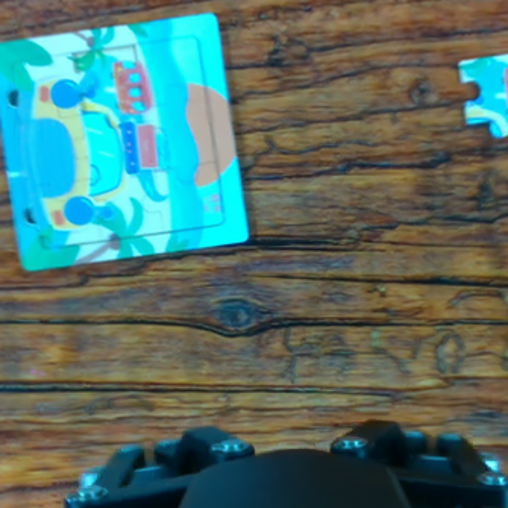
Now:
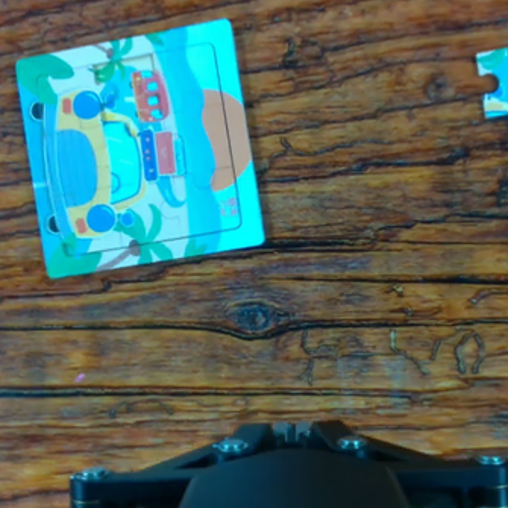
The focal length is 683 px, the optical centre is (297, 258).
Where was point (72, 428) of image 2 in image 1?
[49, 424]
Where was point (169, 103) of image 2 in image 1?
[151, 96]
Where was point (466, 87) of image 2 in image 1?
[449, 93]
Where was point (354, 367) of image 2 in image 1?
[336, 365]
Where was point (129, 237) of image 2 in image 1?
[109, 230]
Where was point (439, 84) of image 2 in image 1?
[422, 89]
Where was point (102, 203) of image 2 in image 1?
[80, 195]
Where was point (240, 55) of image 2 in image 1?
[225, 50]
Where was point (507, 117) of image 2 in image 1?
[487, 124]
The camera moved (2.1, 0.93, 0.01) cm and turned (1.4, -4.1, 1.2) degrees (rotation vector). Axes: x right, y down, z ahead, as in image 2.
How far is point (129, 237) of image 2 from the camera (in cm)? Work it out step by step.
Match in image 1: (109, 230)
Lens distortion: small
With the camera's turn undone = (109, 230) rotated by (-1.4, 4.1, -1.2) degrees = (160, 250)
Shift in x = 160 - 129 = 31 px
Pixels from centre = 160 - 297 = -137 px
Depth = (focal length * move right - pixels from centre * move ahead) / shift = (683 * 2.1 - (-137) * 0.01) / 31 = (1434.3 - (-1.37)) / 31 = 1435.67 / 31 = 46.3 cm
